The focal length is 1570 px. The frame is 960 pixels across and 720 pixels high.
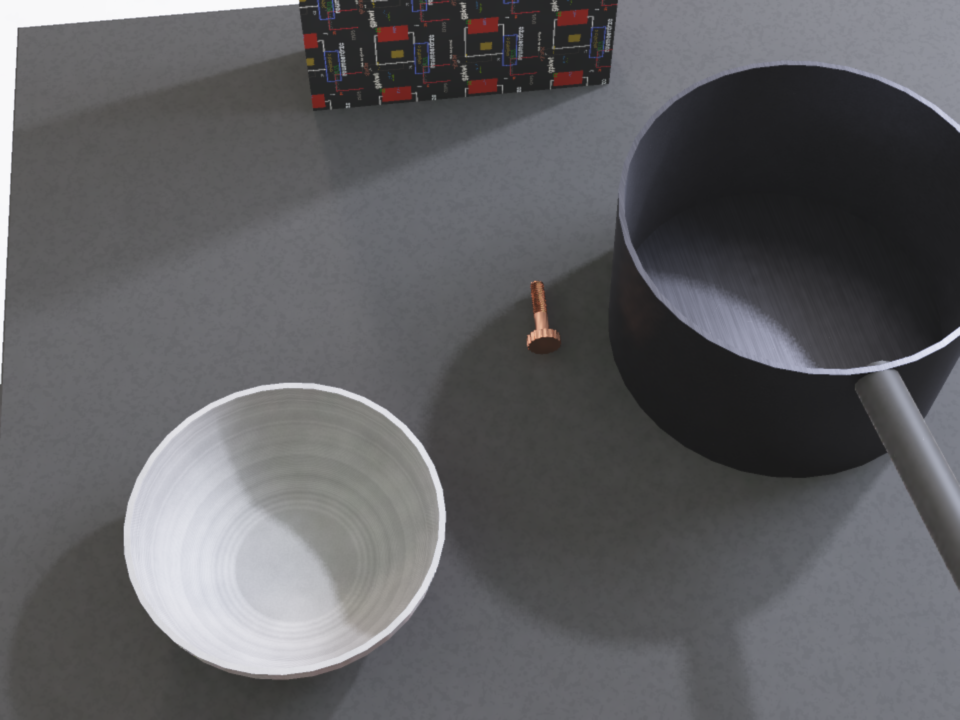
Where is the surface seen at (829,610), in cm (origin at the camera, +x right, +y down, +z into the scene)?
(18.1, 13.0, 81.6)

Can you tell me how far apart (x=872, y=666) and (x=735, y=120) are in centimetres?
31.0

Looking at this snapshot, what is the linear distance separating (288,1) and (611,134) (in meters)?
1.257

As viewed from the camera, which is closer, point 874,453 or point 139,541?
point 139,541

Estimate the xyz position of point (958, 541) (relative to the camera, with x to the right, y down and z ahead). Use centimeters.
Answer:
(21.0, 8.0, 69.2)

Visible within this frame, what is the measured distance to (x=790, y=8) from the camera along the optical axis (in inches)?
40.77

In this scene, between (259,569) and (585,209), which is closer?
(259,569)

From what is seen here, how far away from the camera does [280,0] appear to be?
2140 millimetres

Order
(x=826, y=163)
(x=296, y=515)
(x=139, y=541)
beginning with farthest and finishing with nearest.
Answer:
(x=826, y=163) > (x=296, y=515) > (x=139, y=541)

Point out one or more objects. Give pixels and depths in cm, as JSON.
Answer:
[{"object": "pot", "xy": [797, 273], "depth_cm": 92.1}]

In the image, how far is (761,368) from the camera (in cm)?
76.4

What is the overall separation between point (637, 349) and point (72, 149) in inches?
15.05

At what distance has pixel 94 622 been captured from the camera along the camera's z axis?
812 millimetres

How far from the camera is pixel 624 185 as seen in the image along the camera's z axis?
2.674ft

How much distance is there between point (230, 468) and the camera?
836 millimetres

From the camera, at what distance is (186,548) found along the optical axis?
2.679 ft

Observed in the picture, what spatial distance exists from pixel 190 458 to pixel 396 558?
0.392 feet

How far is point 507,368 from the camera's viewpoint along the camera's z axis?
89.2cm
